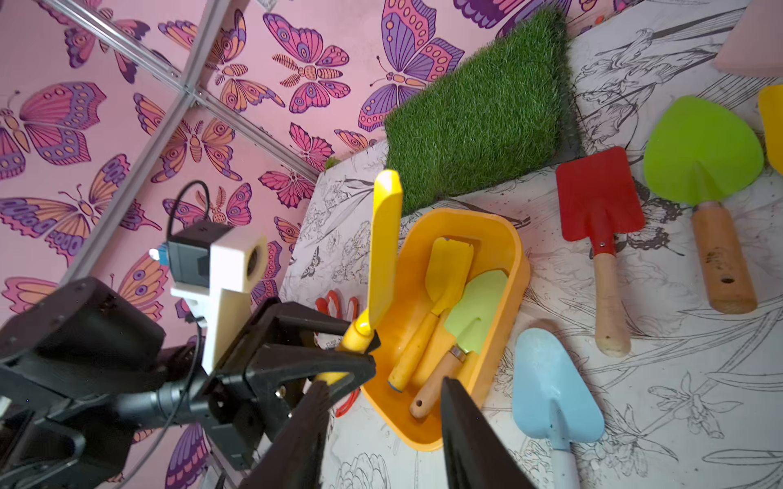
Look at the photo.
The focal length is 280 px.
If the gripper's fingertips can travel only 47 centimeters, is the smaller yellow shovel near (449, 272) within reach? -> yes
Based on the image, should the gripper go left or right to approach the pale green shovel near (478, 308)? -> right
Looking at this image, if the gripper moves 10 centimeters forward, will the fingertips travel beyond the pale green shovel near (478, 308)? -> no
